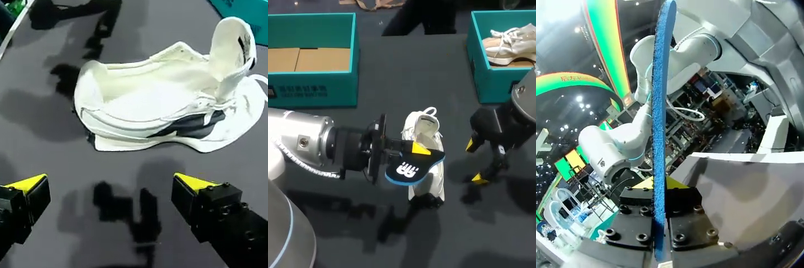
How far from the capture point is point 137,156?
244 millimetres

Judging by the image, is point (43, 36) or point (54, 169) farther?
point (43, 36)

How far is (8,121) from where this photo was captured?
257 mm

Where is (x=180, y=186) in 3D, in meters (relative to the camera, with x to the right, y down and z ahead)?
(0.030, 0.033, 0.104)

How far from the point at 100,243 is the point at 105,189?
81 millimetres

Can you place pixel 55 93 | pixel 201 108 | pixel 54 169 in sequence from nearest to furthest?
pixel 201 108 → pixel 54 169 → pixel 55 93

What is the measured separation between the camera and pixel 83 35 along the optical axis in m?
0.330

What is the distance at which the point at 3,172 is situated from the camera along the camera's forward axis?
8.86 inches

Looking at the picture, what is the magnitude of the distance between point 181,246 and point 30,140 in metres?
0.283

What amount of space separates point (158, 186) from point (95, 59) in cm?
25.1

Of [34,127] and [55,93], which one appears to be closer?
[34,127]

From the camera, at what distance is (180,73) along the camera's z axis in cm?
18.3

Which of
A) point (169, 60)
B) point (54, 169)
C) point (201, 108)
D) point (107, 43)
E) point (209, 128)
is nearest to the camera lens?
point (201, 108)

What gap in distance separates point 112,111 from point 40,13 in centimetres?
48.1

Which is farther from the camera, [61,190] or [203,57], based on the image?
[61,190]

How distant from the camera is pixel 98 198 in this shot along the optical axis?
0.222 meters

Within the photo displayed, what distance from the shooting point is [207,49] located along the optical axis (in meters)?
0.320

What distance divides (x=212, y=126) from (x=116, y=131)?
4.77 inches

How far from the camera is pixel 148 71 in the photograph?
18.6 cm

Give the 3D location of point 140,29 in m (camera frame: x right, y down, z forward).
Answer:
(0.020, -0.229, 0.335)

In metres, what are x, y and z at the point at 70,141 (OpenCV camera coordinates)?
(-0.094, 0.013, 0.248)

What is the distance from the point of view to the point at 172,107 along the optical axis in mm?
175

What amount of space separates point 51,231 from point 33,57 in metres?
0.349
